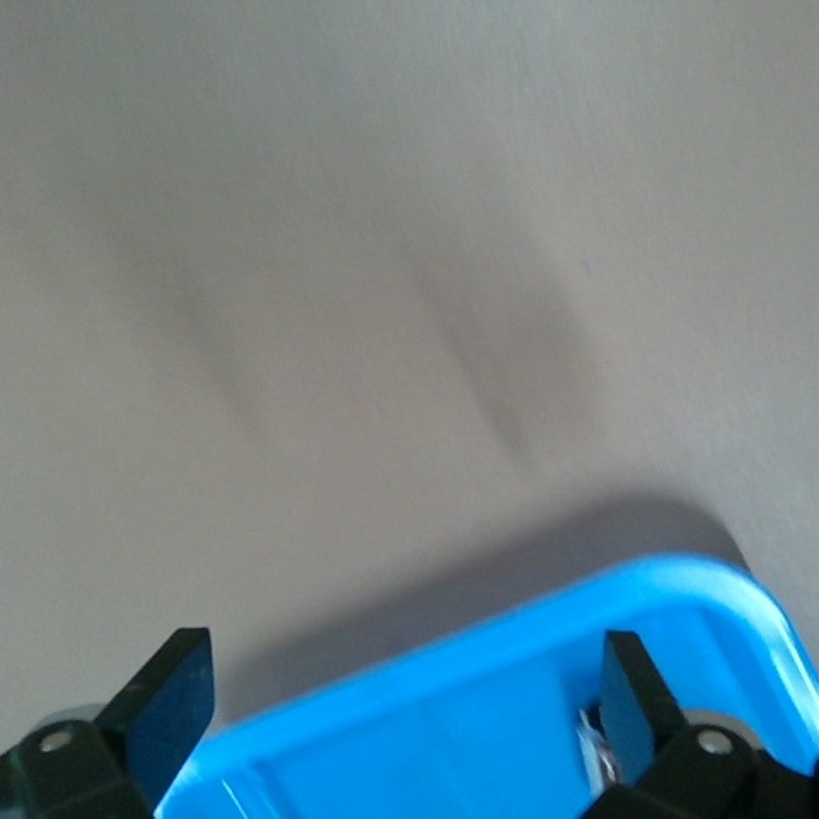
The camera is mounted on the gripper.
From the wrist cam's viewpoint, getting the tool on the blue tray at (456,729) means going down.
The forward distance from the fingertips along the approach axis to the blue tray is 9.0cm.
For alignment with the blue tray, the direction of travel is right.
